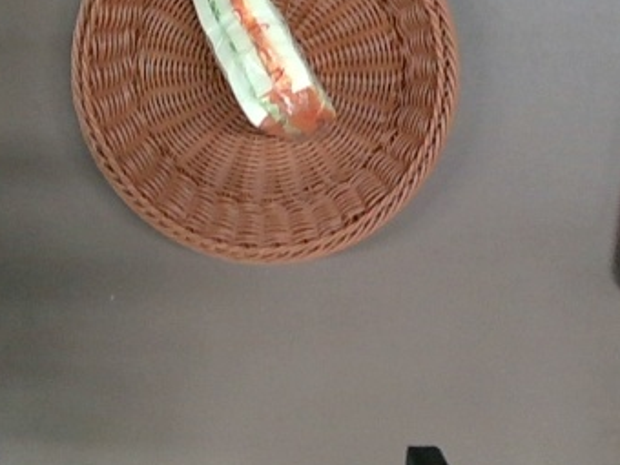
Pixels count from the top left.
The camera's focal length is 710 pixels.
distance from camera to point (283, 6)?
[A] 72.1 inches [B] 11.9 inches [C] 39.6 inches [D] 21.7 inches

D

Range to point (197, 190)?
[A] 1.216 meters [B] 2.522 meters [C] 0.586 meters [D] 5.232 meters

C

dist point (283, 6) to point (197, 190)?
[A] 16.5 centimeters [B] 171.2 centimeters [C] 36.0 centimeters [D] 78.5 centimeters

A

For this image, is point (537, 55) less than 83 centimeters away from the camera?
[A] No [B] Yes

B

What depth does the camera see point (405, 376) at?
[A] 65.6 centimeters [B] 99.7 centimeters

A

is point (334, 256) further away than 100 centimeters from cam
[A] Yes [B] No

B

